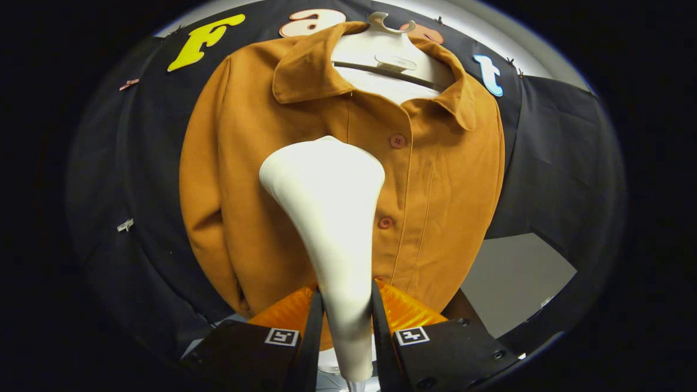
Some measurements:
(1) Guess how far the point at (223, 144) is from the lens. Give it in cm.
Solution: Roughly 14.5 cm.
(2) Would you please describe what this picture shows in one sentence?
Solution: A gripper holds a white tool with a flared head in front of an orange-brown jacket on a white hanger, with dark fabric and colourful letters behind it.
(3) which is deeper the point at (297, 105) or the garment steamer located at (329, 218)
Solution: The point at (297, 105), by depth.
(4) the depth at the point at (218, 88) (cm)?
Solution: I'd estimate 13.2 cm.
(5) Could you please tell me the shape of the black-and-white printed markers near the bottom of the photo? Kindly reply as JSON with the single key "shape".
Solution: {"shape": "square"}
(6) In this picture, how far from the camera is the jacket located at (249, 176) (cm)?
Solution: I'd estimate 15.6 cm.
